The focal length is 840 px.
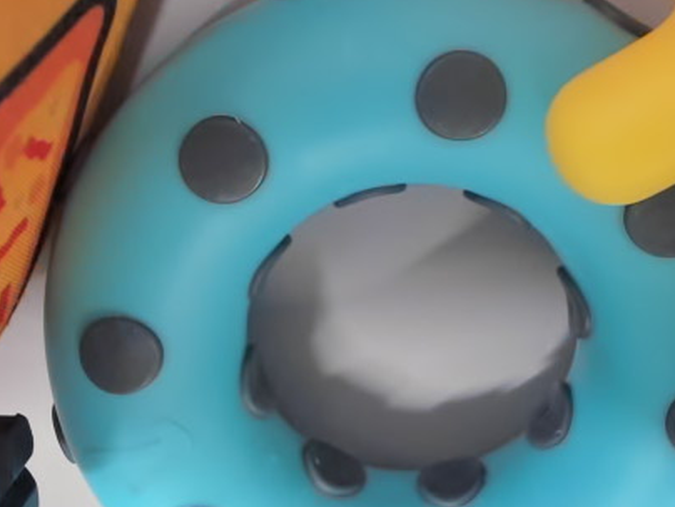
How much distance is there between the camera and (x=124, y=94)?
11.9 cm

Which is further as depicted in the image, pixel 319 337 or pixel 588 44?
pixel 319 337

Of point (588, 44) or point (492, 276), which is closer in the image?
point (588, 44)

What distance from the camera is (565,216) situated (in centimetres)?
10.1

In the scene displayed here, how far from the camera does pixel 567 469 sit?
11.5cm

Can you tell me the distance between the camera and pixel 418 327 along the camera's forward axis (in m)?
0.129

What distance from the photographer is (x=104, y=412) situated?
11.0 cm

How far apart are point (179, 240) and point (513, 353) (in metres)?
0.053

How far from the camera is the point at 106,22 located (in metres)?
0.097

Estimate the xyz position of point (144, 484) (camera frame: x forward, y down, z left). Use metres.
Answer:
(0.113, 0.027, 0.023)

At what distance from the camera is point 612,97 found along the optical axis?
0.267ft

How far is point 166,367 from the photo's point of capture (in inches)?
4.25

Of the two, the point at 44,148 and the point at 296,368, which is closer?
the point at 44,148

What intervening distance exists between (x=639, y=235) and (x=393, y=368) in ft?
0.147

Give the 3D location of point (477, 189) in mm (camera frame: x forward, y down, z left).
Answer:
(102, -7, -16)

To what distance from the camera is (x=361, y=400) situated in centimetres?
13.4

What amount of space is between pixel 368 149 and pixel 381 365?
0.142ft

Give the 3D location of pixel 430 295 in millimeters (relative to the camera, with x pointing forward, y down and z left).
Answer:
(127, 6, -13)

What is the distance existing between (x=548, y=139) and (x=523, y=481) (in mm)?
49

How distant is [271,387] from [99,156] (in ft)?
0.142

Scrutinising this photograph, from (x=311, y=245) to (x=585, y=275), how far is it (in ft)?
0.125
